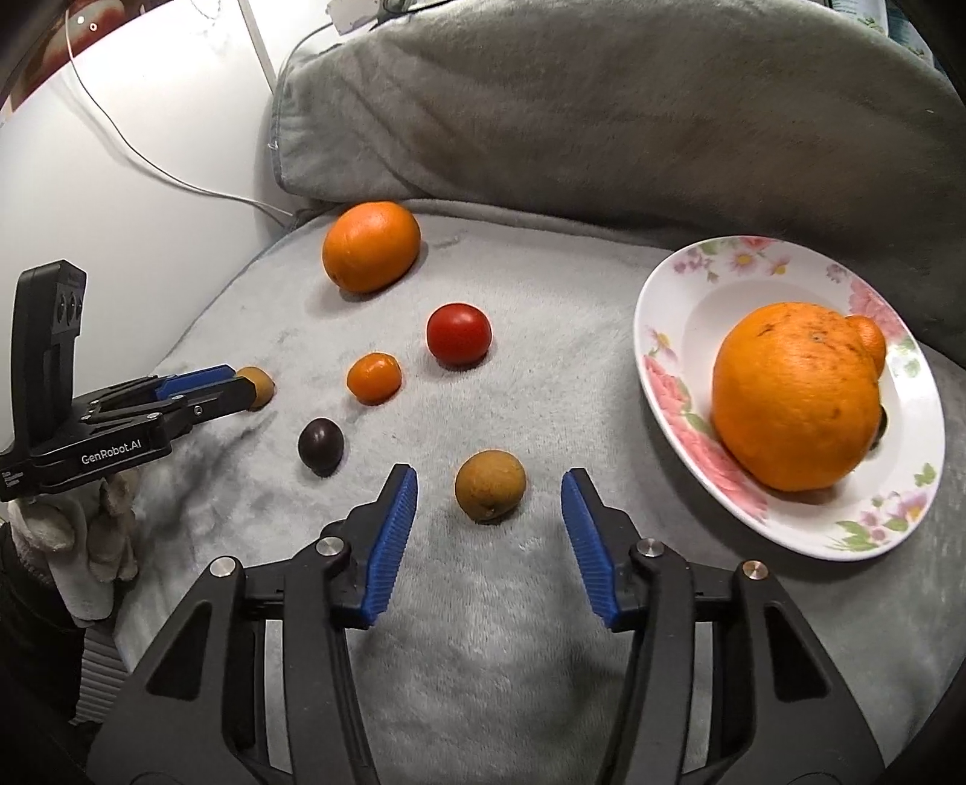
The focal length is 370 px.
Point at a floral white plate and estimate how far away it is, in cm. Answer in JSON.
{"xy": [709, 284], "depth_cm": 16.4}
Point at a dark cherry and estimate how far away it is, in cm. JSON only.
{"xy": [320, 442], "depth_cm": 15.8}
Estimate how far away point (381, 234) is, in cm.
22.8
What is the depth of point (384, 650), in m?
0.11
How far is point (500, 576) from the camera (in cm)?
12.1
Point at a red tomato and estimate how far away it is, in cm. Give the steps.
Location: (457, 328)
Endpoints: (426, 334), (491, 334)
Size in pixels = 491 - 426 = 65 px
True size ≈ 3.2 cm
Depth = focal length × true size / size in pixels = 370 × 3.2 / 65 = 18.2 cm
